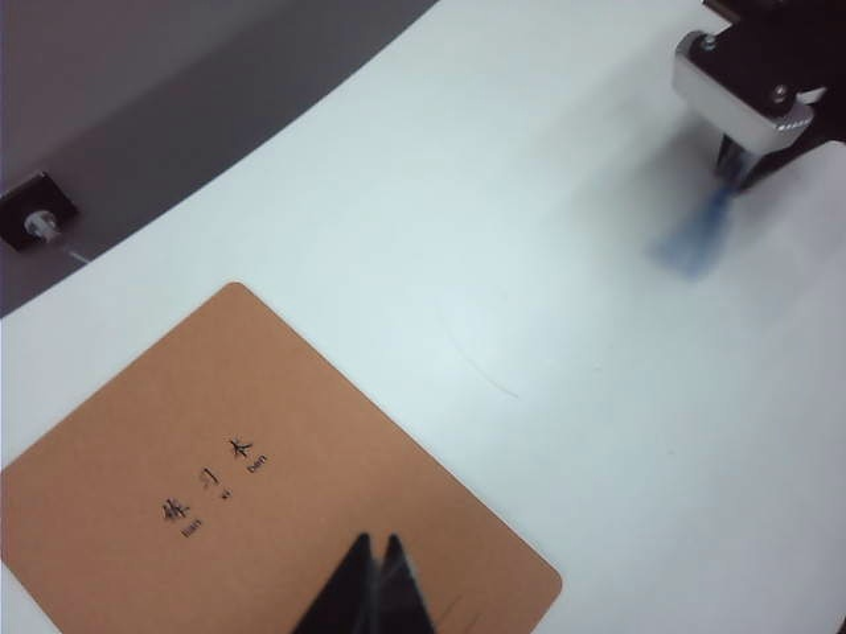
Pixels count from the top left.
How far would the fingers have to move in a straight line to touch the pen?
The gap from the gripper tips to the pen is around 0.363 meters.
